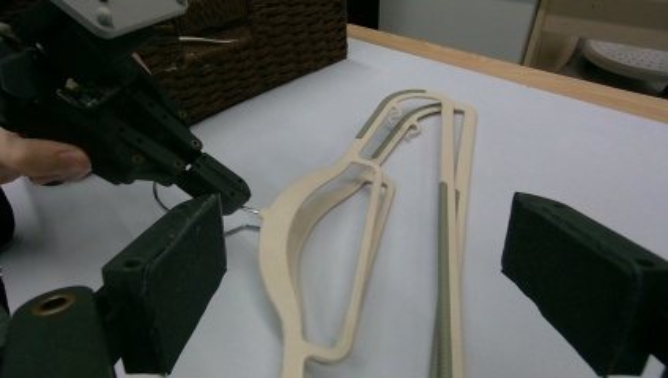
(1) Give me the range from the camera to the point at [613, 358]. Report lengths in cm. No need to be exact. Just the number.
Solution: 7
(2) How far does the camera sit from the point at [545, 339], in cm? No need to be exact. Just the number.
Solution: 19
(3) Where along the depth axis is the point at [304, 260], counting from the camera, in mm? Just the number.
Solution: 238
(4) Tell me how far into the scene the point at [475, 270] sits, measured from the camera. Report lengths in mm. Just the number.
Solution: 221
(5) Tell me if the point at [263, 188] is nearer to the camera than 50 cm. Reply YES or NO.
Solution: YES
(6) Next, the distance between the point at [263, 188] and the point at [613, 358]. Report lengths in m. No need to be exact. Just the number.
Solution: 0.26
